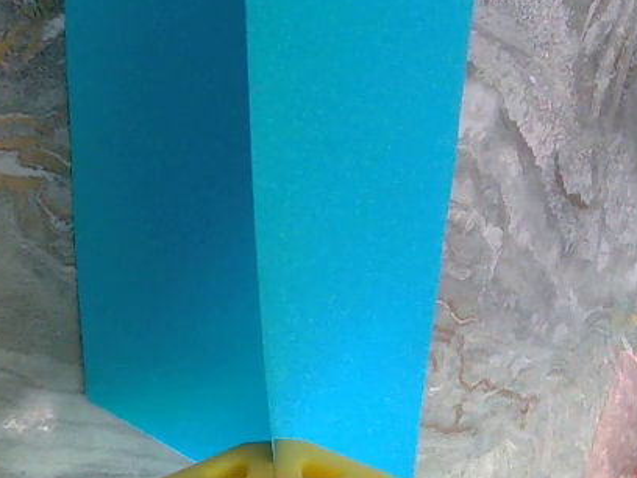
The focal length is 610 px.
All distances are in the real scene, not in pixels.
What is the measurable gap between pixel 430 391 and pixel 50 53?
14.3 centimetres

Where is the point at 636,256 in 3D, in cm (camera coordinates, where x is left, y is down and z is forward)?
(-14.1, 0.8, 28.6)

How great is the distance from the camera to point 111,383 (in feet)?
0.32

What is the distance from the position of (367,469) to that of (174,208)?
4.3 centimetres

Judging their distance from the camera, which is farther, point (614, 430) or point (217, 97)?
point (614, 430)

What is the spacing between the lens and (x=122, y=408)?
0.322 ft

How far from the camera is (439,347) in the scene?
183 mm

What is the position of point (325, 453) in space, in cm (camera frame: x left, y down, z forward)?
(-0.1, 2.9, 8.3)

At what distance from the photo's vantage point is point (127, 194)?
8.7cm

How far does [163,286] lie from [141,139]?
0.070ft

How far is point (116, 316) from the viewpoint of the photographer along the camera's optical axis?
3.68 inches

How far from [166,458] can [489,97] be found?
0.12 m

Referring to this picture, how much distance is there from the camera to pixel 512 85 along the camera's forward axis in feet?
0.58

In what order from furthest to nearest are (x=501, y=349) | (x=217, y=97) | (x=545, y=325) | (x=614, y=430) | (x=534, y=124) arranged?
(x=614, y=430) > (x=545, y=325) > (x=501, y=349) > (x=534, y=124) > (x=217, y=97)

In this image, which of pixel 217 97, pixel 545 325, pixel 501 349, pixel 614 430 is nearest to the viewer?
pixel 217 97

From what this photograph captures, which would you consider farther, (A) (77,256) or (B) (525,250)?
(B) (525,250)

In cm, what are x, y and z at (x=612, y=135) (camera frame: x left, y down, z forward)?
(-10.7, -3.8, 23.4)

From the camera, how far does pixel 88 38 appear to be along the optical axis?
83mm

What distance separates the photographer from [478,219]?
0.595ft

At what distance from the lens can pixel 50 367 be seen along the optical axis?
9.6 centimetres

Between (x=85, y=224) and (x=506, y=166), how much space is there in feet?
0.43

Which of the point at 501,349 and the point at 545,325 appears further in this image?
the point at 545,325

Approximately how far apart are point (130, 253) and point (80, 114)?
0.85 inches
